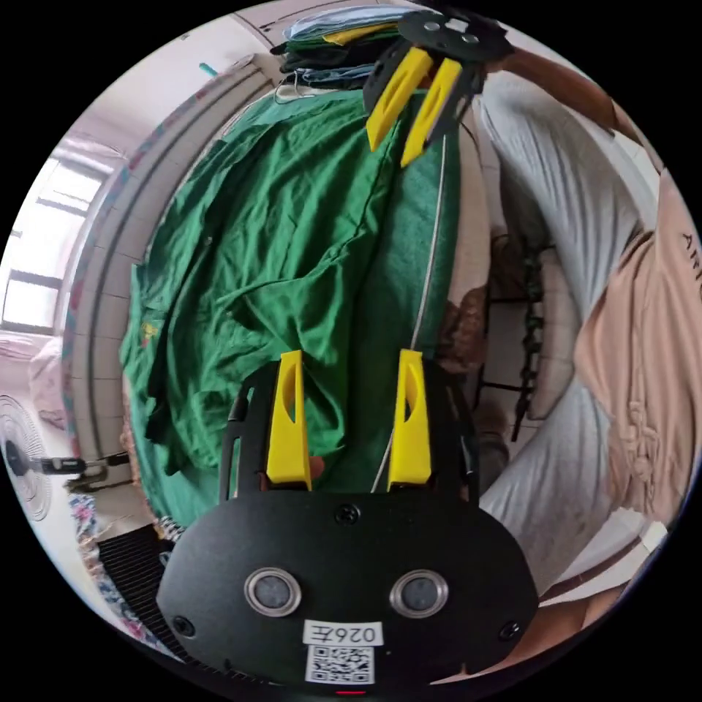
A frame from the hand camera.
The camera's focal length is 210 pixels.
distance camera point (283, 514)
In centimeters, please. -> About 4.5 centimeters from the camera.
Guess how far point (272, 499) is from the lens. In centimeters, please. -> Estimated at 4.8 centimeters.
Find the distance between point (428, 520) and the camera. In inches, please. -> Somewhere near 1.7 inches.
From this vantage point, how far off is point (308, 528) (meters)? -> 0.042 meters from the camera.
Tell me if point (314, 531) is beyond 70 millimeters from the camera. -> no
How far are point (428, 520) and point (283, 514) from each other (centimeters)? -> Estimated: 4.0 centimeters.
